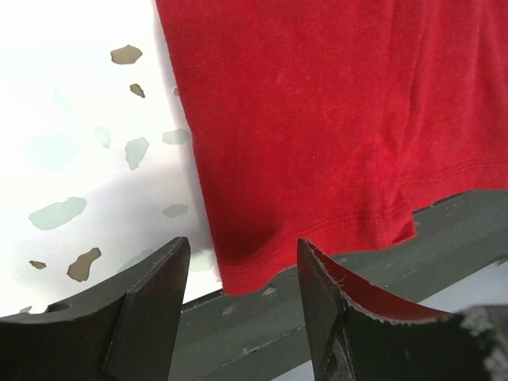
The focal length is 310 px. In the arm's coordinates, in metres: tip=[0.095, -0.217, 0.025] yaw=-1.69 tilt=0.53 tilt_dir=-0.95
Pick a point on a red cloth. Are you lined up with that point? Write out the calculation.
Red cloth: pixel (341, 115)
Spot straight below the gripper: (236, 234)
Error right in the image ≈ 0.057 m
Error up in the image ≈ 0.054 m
Image right, in the arm's axes = (cos(yaw), sin(yaw)) = (cos(-1.69), sin(-1.69)) = (-0.119, -0.993)
Image up, in the arm's axes = (-sin(yaw), cos(yaw)) = (0.993, -0.119)
Move = error right × image right + error up × image up = 0.057 × (-0.119, -0.993) + 0.054 × (0.993, -0.119) = (0.047, -0.063) m
Goal = tip + move = (0.095, -0.217) + (0.047, -0.063) = (0.142, -0.280) m
Distance to move = √(0.047² + (-0.063)²) = 0.079 m
Lined up (within 0.02 m)? 0.079 ≥ 0.02, so no
